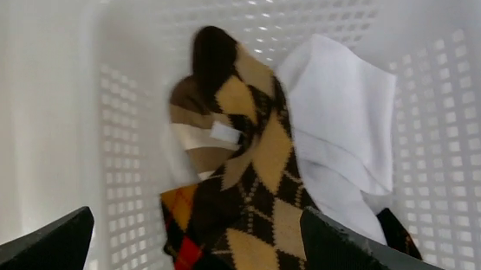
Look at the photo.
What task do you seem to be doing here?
Handling laundry in a basket

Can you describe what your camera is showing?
Your gripper is over a white plastic basket with perforated sides, which holds a diamond-patterned fabric item in dark and tan colours and a white cloth.

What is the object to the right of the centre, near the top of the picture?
A white cloth

Fingertips to the white cloth at pixel [342, 122]: how far in centimetres?
19.9

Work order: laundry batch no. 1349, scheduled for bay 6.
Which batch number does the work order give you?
No. 1349

